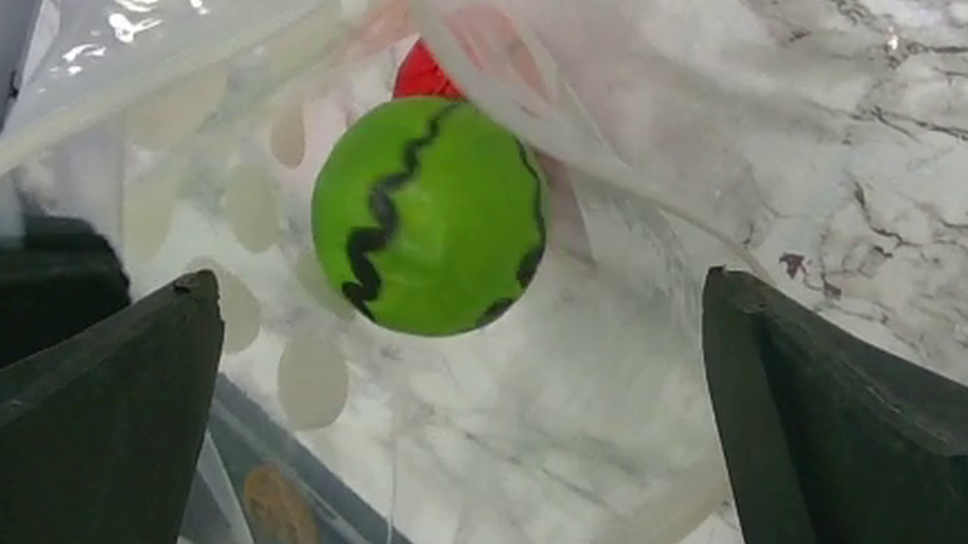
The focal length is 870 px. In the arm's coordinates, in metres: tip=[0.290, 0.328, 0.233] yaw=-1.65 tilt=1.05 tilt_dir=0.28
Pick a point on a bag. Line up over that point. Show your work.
Bag: pixel (407, 496)
Going straight down, the gripper lands at: (784, 266)
Gap right in the image ≈ -0.186 m
Gap up in the image ≈ -0.111 m
Image right, in the arm's axes = (cos(yaw), sin(yaw)) = (cos(-1.65), sin(-1.65)) = (-0.079, -0.997)
Image up, in the arm's axes = (-sin(yaw), cos(yaw)) = (0.997, -0.079)
Move = gap right × image right + gap up × image up = -0.186 × (-0.079, -0.997) + (-0.111) × (0.997, -0.079) = (-0.096, 0.194) m
Target = tip + move = (0.290, 0.328) + (-0.096, 0.194) = (0.194, 0.522) m
Distance to move = √((-0.096)² + 0.194²) = 0.216 m
Lined up before moving (within 0.02 m)? 0.216 ≥ 0.02, so no
